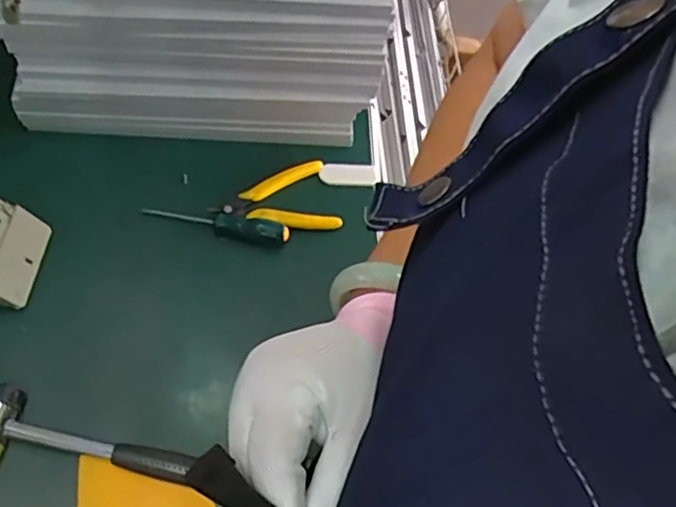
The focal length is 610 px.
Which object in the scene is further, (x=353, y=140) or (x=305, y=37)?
(x=353, y=140)

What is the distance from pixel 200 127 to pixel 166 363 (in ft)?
0.78

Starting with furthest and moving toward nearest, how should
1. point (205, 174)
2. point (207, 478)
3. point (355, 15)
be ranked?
point (205, 174), point (355, 15), point (207, 478)

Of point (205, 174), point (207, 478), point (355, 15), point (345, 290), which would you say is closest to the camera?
point (207, 478)

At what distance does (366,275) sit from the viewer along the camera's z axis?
0.32 metres

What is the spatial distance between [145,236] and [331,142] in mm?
215

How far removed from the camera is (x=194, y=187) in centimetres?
59.0

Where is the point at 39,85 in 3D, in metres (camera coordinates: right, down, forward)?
(-0.277, -0.156, 0.544)

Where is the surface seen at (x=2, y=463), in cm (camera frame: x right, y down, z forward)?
(-25.0, 15.7, 42.6)

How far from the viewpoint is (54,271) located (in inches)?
20.68

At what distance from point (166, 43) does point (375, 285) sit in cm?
33.1

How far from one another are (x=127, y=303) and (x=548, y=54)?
0.43m

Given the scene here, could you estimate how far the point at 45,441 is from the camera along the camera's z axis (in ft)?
1.42

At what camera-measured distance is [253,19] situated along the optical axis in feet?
1.71

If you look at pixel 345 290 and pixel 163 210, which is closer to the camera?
pixel 345 290

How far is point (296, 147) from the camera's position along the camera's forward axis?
63.6 centimetres

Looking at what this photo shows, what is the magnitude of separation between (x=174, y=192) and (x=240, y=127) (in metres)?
0.09

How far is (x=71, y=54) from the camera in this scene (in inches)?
20.67

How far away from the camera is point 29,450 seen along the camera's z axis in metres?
0.43

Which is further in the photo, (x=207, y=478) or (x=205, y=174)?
(x=205, y=174)

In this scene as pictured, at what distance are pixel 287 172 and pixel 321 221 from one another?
6.5cm

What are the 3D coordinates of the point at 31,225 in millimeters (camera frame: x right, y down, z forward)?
(-274, -26, 520)

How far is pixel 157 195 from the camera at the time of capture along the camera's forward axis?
577 millimetres
